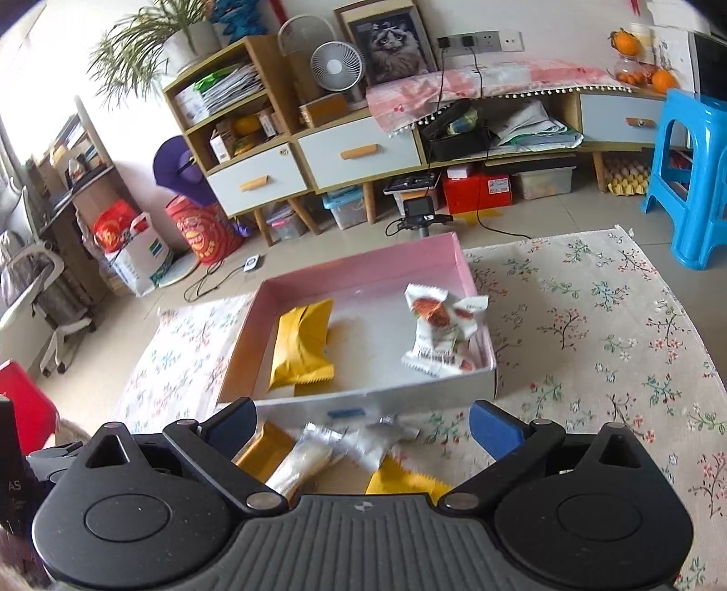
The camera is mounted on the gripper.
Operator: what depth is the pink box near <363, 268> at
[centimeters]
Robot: around 40.9 centimeters
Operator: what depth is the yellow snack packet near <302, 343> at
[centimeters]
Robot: around 31.9 centimeters
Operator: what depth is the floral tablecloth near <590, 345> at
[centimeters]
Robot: around 26.3 centimeters
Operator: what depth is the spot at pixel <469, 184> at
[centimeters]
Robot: around 100.4 centimeters
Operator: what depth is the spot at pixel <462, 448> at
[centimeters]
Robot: around 24.4 centimeters
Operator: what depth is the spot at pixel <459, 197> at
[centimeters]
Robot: around 104.1 centimeters
